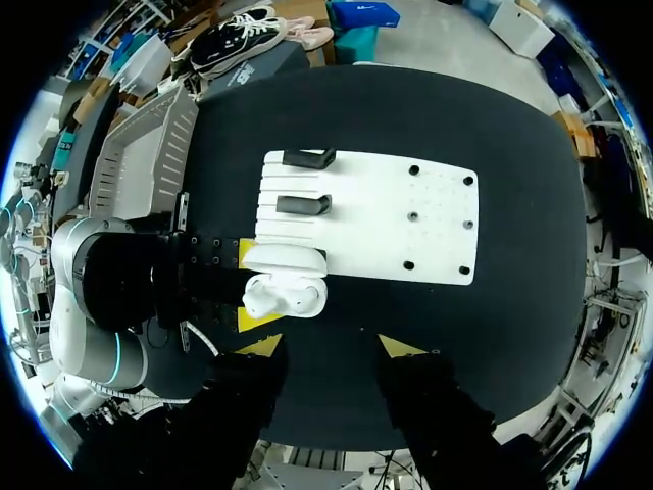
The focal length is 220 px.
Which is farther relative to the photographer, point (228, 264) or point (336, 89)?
point (336, 89)

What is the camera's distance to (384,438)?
11.23 inches

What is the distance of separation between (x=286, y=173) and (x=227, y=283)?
186mm

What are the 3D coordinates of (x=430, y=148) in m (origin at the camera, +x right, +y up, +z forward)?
(0.138, 0.150, 0.250)

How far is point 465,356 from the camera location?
260 millimetres

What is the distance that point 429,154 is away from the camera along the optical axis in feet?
0.823

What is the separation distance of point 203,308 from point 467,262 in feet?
0.984

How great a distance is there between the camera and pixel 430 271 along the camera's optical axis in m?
0.253

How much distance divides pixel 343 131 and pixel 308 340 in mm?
297

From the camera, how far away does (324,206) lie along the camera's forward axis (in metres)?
0.233

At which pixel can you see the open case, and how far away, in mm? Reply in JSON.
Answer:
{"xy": [287, 293], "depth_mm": 121}

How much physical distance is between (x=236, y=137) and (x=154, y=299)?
273 mm

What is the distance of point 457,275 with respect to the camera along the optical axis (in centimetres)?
24.9

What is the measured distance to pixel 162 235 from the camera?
0.420ft

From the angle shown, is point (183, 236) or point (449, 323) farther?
point (449, 323)

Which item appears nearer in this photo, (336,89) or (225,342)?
(336,89)

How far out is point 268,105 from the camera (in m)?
0.273

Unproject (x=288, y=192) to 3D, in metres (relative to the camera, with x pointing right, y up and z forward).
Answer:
(-0.056, 0.084, 0.269)
